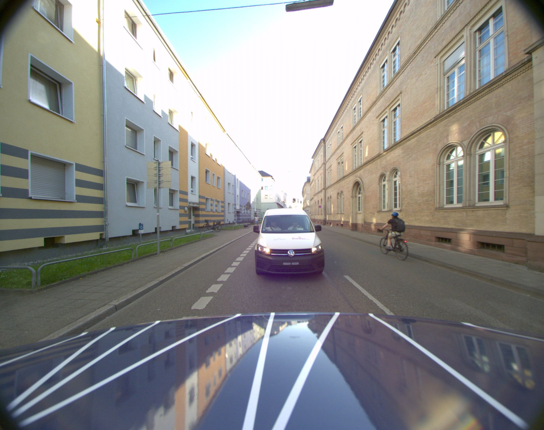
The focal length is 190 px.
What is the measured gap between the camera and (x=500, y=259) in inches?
241

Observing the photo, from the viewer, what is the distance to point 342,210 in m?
23.2

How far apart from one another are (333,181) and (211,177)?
53.9 feet

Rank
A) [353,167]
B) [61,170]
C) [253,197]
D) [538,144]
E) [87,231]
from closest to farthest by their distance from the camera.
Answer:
[538,144], [61,170], [87,231], [353,167], [253,197]

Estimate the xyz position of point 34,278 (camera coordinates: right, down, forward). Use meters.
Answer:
(-5.52, 1.41, 4.42)

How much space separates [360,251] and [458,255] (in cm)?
353

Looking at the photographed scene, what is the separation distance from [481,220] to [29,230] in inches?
567

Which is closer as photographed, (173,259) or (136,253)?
(173,259)

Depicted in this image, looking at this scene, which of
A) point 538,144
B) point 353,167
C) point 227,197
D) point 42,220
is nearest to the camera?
point 538,144

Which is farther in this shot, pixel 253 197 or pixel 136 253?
pixel 253 197

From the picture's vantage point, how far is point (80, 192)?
6901 millimetres

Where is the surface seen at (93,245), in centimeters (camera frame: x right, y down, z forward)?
(-709, 111, 756)

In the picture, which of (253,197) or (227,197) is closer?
(227,197)

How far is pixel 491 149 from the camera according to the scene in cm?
667

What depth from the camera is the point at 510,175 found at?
590cm

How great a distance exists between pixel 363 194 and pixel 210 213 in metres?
14.5

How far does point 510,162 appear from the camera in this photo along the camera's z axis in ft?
19.4

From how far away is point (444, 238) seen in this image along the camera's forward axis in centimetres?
824

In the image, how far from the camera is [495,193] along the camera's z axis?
21.5 feet

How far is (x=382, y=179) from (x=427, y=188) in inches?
184

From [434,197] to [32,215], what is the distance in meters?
14.9

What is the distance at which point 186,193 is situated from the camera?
14598 mm

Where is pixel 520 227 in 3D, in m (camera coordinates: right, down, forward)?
(7.34, 0.31, 5.67)
